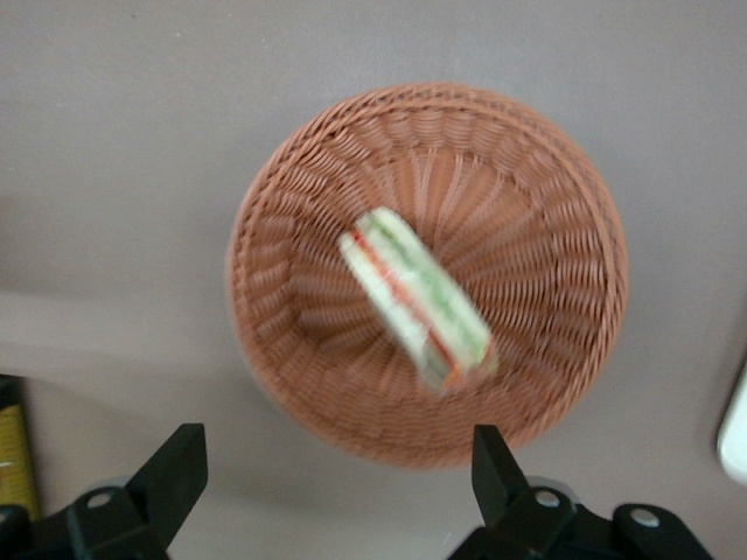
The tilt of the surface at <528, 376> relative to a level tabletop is 54°.
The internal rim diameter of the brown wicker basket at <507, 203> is 0.274 m.
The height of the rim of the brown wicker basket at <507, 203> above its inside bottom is 0.047 m.
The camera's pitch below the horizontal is 74°.
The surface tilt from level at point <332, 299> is 9°.
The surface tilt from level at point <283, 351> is 64°.
